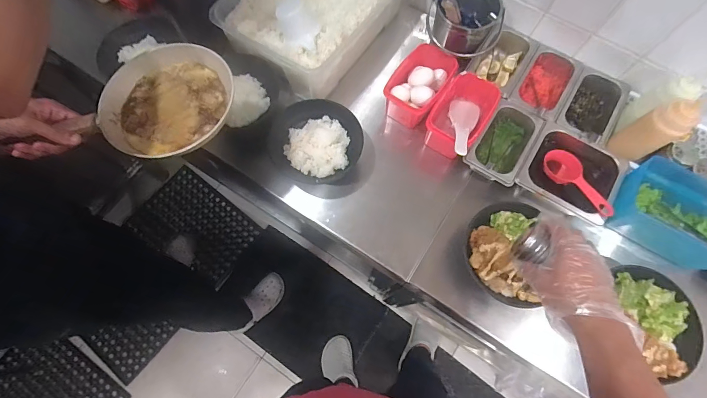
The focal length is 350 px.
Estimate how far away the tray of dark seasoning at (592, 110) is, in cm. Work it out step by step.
Endpoints: (608, 75), (578, 137)
Actual span ~ 14.5 cm
Span in pixels = sqrt((608 - 578)**2 + (137 - 75)**2) = 69 px
Distance = focal length * actual span / span in pixels = 350 * 14.5 / 69 = 73.6 cm
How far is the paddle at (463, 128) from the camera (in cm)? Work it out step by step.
Endpoints: (474, 103), (456, 154)
Actual span ~ 10.8 cm
Span in pixels = sqrt((474 - 456)**2 + (154 - 103)**2) = 54 px
Distance = focal length * actual span / span in pixels = 350 * 10.8 / 54 = 70.0 cm
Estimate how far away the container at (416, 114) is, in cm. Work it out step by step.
Endpoints: (442, 51), (391, 118)
Actual span ~ 18.2 cm
Span in pixels = sqrt((442 - 391)**2 + (118 - 51)**2) = 84 px
Distance = focal length * actual span / span in pixels = 350 * 18.2 / 84 = 75.8 cm
